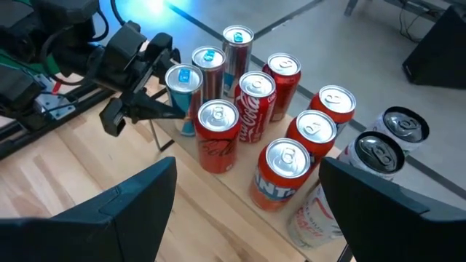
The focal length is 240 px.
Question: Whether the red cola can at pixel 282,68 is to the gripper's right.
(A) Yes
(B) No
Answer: A

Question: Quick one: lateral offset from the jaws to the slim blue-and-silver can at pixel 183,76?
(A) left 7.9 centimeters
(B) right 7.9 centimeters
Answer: A

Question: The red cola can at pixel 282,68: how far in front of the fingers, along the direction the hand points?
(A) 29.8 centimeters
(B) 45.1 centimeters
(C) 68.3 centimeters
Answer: A

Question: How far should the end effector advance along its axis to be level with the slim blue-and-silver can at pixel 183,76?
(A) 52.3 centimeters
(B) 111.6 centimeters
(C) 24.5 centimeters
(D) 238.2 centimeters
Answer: C

